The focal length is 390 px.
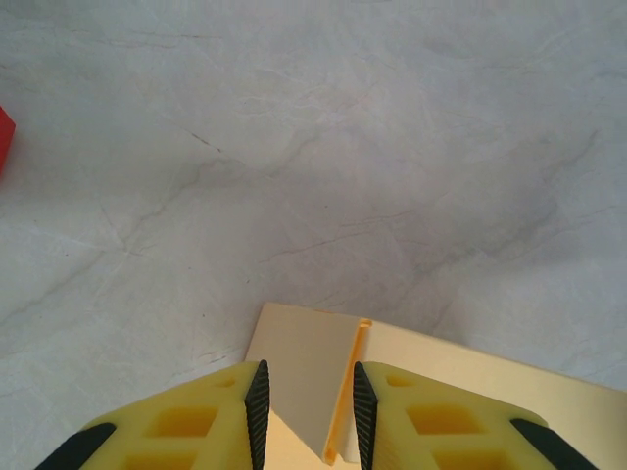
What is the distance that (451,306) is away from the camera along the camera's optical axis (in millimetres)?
257

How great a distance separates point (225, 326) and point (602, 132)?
1.225 ft

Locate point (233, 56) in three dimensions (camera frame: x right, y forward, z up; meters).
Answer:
(-0.042, 0.217, 0.102)

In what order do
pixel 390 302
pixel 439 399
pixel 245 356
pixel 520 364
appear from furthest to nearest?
pixel 390 302 → pixel 245 356 → pixel 520 364 → pixel 439 399

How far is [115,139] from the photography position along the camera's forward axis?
188mm

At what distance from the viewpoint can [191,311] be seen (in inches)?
7.61

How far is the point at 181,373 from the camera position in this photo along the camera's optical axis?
7.41 inches

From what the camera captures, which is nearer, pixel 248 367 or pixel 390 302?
pixel 248 367

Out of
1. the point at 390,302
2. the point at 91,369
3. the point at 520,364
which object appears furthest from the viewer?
the point at 390,302

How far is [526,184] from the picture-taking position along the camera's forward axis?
0.984ft

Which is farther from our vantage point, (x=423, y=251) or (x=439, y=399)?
(x=423, y=251)

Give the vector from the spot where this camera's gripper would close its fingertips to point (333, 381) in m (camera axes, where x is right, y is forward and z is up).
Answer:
(0.007, 0.020, -0.008)

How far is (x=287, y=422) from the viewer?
0.129 m

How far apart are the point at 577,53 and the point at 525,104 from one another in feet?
0.316

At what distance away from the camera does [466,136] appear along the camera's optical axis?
28.0 centimetres

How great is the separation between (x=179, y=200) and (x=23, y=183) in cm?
6.8

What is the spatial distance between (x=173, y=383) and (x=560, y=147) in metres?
0.343

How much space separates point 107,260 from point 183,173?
0.186 ft

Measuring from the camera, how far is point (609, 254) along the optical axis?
331 millimetres

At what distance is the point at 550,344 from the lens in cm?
29.0

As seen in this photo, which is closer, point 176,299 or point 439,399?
point 439,399

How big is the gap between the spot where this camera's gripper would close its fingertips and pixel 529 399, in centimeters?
9.1

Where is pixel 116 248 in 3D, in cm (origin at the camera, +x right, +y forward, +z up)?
(-9.2, 18.3, -0.6)

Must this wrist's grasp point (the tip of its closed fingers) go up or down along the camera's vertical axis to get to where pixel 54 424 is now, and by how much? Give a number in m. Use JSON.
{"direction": "down", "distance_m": 0.047}

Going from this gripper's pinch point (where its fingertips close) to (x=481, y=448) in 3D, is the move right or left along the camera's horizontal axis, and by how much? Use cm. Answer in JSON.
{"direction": "right", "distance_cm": 2.5}

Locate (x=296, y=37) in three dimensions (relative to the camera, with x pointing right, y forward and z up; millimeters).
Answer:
(-7, 234, 122)
